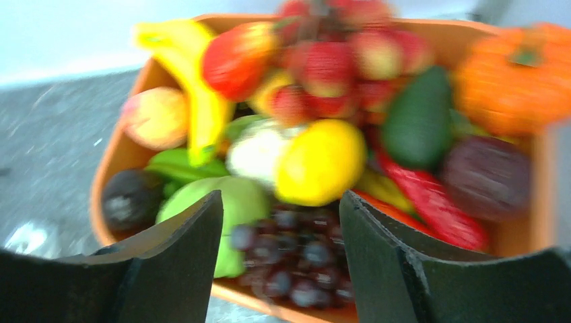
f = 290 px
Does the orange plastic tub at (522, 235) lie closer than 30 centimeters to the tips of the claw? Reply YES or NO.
YES
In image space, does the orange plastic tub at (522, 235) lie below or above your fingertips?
below
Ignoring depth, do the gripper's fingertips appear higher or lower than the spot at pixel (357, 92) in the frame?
lower
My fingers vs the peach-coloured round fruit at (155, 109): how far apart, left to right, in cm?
12.5 centimeters left
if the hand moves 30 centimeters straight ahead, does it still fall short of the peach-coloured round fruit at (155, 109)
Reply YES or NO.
NO
